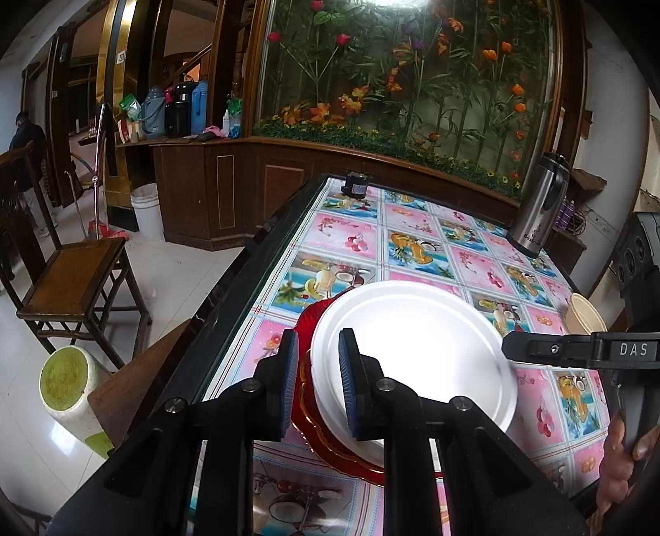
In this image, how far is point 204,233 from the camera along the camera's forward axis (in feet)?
5.001

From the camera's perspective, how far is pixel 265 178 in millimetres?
1419

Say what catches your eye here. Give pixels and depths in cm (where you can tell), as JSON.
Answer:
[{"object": "beige cup", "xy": [583, 316]}, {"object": "steel flask", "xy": [538, 204]}, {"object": "tabletop", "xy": [416, 243], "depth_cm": 47.7}, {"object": "white plate", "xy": [416, 350], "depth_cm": 18.4}]

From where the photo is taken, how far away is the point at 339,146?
1268mm

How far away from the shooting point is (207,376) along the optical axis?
20.9 centimetres

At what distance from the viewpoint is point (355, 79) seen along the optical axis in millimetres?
1071

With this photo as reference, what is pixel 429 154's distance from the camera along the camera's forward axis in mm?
1239

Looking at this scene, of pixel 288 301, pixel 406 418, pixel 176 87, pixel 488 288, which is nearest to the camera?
pixel 406 418

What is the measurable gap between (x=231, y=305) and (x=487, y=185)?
1.576 metres

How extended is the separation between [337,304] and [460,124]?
4.944 ft

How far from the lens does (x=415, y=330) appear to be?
0.192 m

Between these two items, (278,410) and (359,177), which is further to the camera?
(359,177)

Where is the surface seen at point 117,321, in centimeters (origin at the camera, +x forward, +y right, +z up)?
(99.4, -103.0, -26.5)

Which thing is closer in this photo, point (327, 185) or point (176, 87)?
point (327, 185)

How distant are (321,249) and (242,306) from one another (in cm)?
17.2

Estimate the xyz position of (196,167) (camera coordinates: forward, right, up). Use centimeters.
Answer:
(127.2, -69.9, 59.9)

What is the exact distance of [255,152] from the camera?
4.367 feet

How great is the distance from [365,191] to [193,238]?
4.393ft
